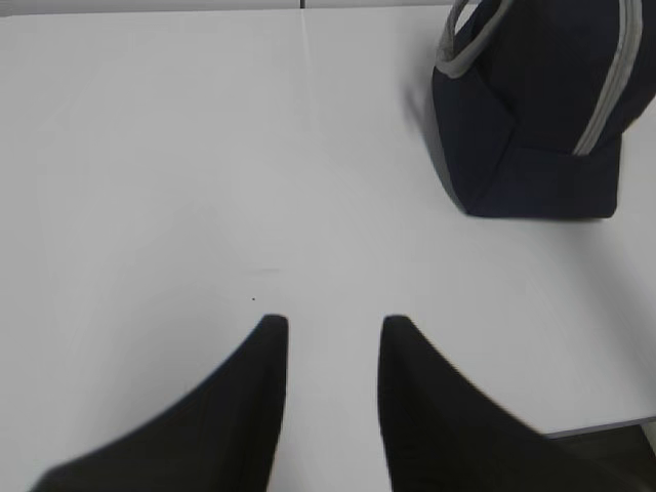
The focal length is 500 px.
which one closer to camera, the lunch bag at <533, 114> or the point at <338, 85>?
The lunch bag at <533, 114>, by the look of it.
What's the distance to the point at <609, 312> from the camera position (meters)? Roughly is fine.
Its depth is about 0.40 m.
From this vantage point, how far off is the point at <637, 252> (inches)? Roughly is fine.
Estimated at 17 in.
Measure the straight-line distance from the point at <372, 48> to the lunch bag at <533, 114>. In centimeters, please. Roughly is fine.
They're about 29 cm apart.
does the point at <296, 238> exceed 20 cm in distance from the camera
yes
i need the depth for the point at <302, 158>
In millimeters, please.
Approximately 504 mm.
